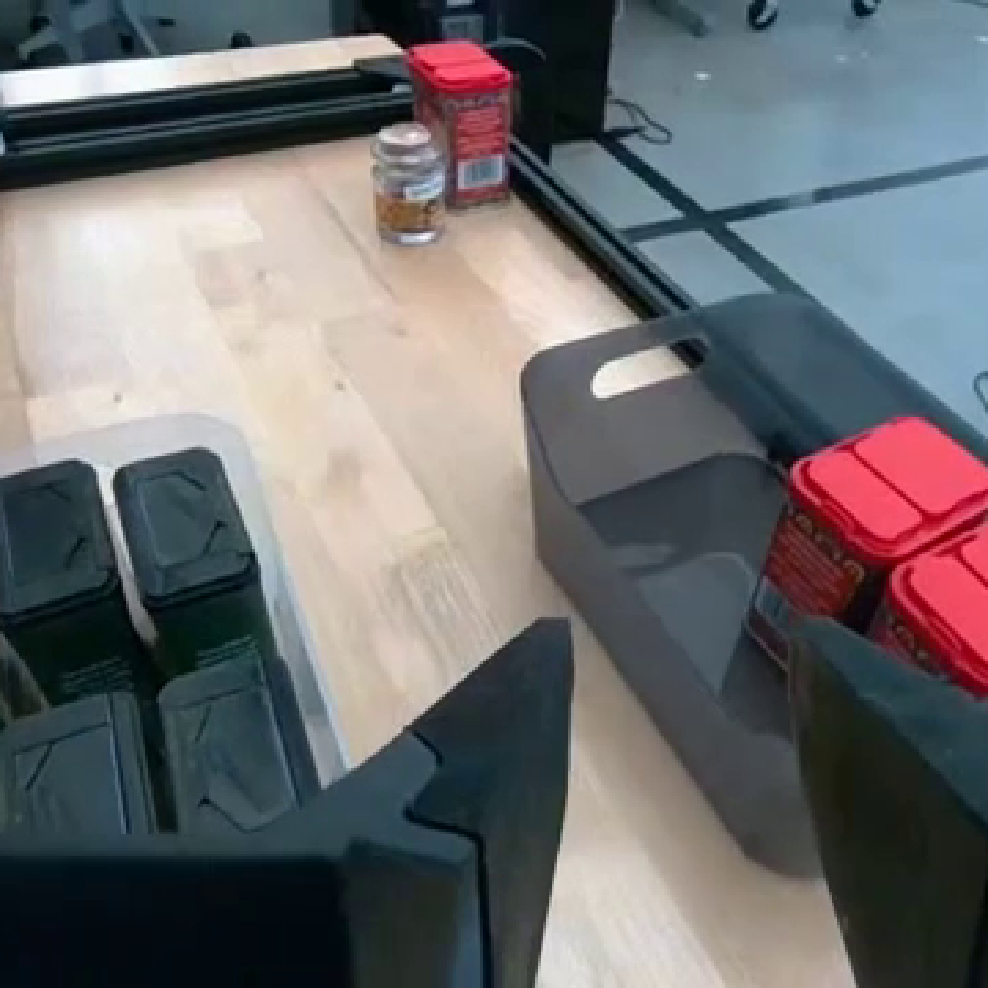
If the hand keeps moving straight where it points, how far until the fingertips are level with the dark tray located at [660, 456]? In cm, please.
29.1 cm

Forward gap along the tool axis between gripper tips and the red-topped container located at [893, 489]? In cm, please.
17.6 cm

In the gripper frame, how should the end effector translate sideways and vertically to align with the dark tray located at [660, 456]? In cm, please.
Right by 2.0 cm; down by 7.0 cm

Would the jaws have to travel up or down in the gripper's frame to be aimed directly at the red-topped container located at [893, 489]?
Down

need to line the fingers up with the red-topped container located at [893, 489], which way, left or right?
Right

